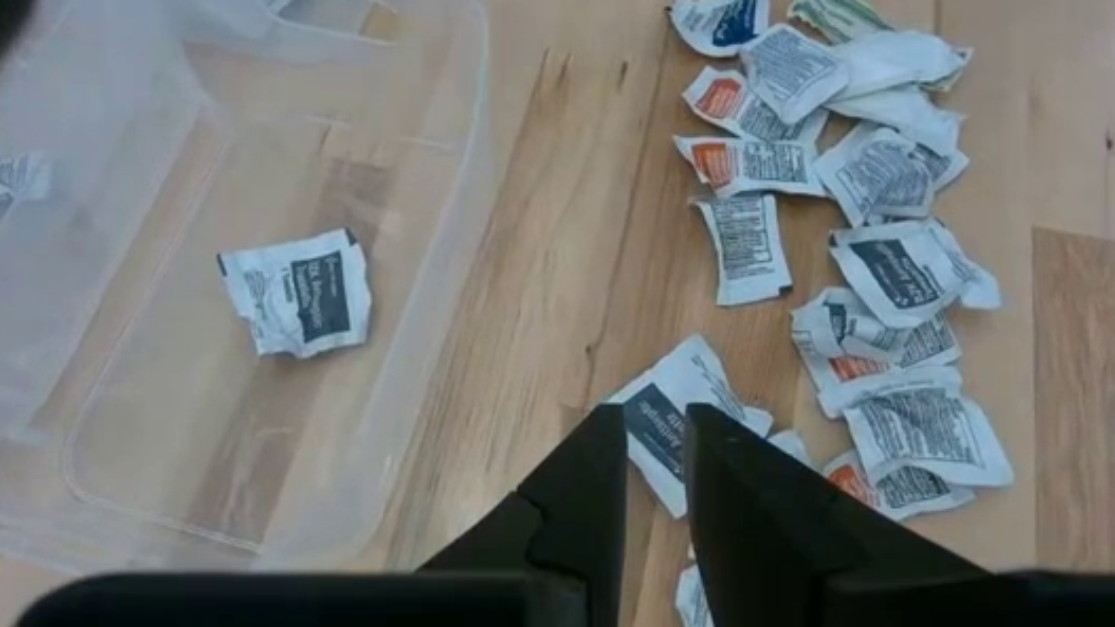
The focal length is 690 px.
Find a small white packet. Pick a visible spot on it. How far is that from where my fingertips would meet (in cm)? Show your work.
Where the fingertips would meet: at (658, 440), depth ≈ 11.0 cm
Small white packet: at (297, 282), depth ≈ 26.5 cm
Forward = object depth - fingertip depth = 26.5 - 11.0 = 15.5 cm
Right of the fingertips ≈ -12.5 cm
Down from the fingertips ≈ -3.3 cm
Straight-line distance = √(forward² + right² + down²) = √(15.5² + (-12.5)² + (-3.3)²) = 20.2 cm
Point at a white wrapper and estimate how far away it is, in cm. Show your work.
Location: (720, 98)
Edge pixels: (692, 84), (816, 138)
Size in the image = √((816 - 692)² + (138 - 84)²) = 135 px
Real size ≈ 6.0 cm
Depth = focal length × real size / size in the image = 690 × 6.0 / 135 = 30.7 cm
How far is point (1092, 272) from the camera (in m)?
0.273
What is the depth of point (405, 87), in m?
0.310
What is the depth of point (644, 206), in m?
0.286
